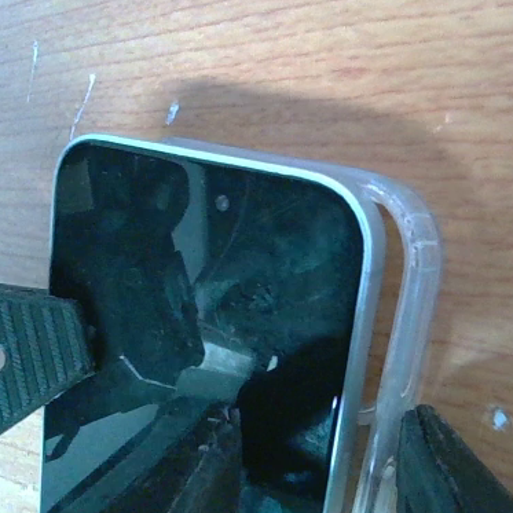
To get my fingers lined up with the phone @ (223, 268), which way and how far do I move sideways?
My estimate is 18 mm left.

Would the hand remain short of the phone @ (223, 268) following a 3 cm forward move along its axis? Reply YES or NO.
NO

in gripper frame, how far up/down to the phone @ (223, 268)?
The gripper should go 24 mm up.

